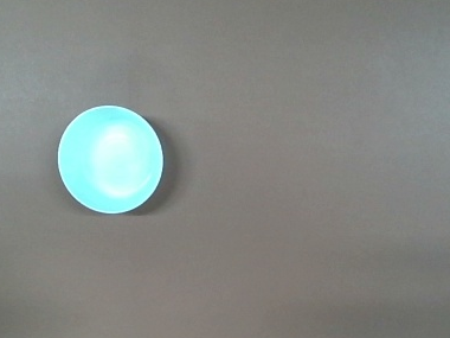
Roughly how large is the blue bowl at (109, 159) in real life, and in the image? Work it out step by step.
Real size ~ 12.3 cm
Opposite edges: (110, 106), (110, 214)
Size in the image = 214 - 106 = 108 px
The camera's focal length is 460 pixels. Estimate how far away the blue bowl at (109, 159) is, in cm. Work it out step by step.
Distance from the camera = focal length * real size / size in the image = 460 * 12.3 / 108 = 52.4 cm
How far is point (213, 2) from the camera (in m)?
0.52
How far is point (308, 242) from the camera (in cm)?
56.0
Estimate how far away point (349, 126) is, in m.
0.53
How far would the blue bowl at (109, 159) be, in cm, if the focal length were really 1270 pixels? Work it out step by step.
Distance from the camera = focal length * real size / size in the image = 1270 * 12.3 / 108 = 144.6 cm
